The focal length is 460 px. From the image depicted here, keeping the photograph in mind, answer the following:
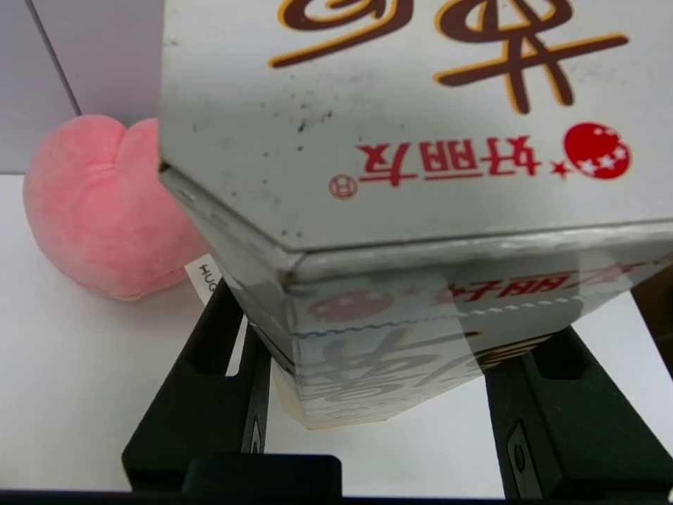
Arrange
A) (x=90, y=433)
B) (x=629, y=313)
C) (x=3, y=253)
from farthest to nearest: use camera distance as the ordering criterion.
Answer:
(x=629, y=313), (x=3, y=253), (x=90, y=433)

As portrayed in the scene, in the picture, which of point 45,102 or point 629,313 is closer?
point 45,102

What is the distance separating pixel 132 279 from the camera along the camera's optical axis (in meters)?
0.256

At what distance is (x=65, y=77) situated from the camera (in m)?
0.284

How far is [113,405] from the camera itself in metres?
0.268

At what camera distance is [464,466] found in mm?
273

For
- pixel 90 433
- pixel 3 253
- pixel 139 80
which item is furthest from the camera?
pixel 3 253

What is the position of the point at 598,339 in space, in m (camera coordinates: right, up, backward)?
(0.191, -0.064, -0.333)

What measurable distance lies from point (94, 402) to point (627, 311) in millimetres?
379

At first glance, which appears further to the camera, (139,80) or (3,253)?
(3,253)

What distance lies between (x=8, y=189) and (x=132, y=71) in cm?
15.0

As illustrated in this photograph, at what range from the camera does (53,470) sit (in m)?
0.246

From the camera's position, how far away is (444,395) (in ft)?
0.970

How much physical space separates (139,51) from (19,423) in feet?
0.751

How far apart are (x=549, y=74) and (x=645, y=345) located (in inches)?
14.08

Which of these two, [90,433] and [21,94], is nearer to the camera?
[90,433]

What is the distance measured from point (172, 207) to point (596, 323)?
12.20 inches

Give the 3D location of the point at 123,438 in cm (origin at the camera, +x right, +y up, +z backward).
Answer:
(-12.3, -10.7, -25.8)

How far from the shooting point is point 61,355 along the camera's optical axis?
0.279 metres

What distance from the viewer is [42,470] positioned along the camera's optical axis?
0.245m

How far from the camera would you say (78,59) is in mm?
271

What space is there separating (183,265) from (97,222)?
0.052 metres

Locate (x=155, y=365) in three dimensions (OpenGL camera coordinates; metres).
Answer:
(-0.114, -0.071, -0.284)
